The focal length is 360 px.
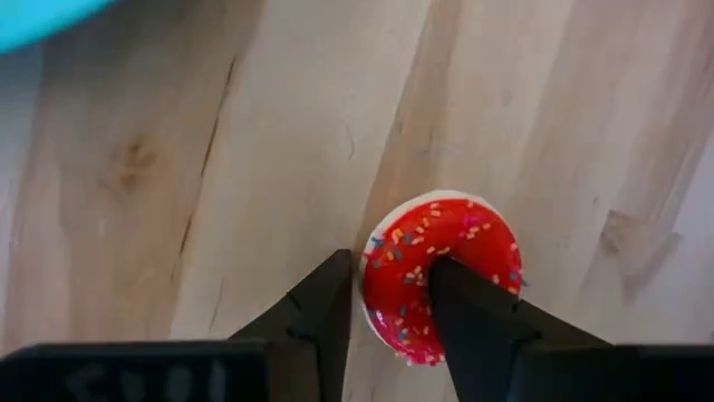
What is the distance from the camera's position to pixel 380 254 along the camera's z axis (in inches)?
4.05

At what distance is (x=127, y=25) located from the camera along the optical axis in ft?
0.317

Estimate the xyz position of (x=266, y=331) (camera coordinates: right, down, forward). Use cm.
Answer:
(-1.6, 2.1, 6.1)

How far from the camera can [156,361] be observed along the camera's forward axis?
35 millimetres

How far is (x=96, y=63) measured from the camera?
0.097 m

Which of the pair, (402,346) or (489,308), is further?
(402,346)

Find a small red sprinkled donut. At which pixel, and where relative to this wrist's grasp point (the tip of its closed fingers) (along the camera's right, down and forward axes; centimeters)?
[446, 240], offset (1.4, -0.9, -0.8)

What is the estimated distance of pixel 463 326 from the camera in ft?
0.256

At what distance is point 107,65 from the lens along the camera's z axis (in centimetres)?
9.9

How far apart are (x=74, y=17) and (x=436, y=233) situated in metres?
0.107

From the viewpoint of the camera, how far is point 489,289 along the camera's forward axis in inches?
3.16

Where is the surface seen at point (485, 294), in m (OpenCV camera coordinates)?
(0.027, 0.019, 0.078)

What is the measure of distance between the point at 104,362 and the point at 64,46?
0.095 m

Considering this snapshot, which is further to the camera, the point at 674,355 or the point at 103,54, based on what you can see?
the point at 103,54

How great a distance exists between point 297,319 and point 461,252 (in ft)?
0.184

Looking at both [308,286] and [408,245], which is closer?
[308,286]

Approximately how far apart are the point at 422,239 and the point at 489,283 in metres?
0.023

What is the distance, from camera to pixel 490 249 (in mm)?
106
